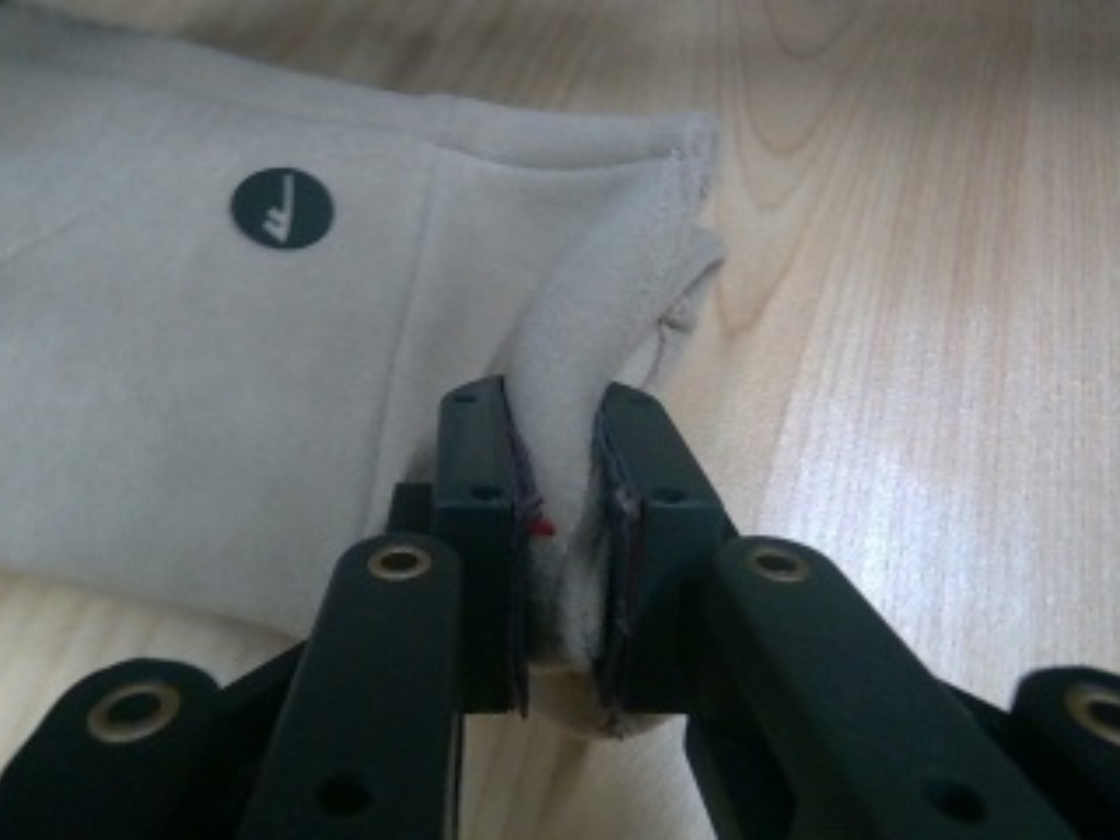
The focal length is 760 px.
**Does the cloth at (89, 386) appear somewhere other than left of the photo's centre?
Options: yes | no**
no

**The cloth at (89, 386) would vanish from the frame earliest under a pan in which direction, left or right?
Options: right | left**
right

